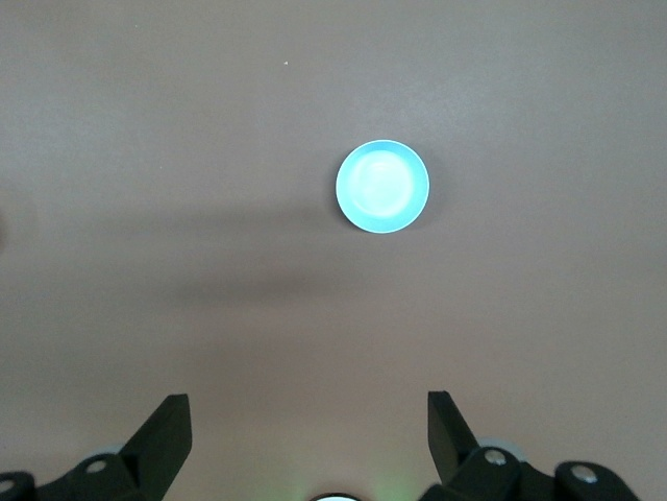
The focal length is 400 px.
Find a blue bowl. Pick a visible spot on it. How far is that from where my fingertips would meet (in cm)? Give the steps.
Where the fingertips would meet: at (309, 399), depth ~ 16.4 cm
Blue bowl: at (383, 176), depth ~ 55.4 cm
Ahead = object depth - fingertip depth = 55.4 - 16.4 = 39.0 cm
Right of the fingertips ~ 7.5 cm
Down from the fingertips ~ -16.3 cm
Total distance = sqrt(ahead**2 + right**2 + down**2) = sqrt(39.0**2 + 7.5**2 + (-16.3)**2) = 42.9 cm
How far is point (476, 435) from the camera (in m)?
0.647
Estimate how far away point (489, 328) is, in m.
0.602
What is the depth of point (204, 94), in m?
0.541
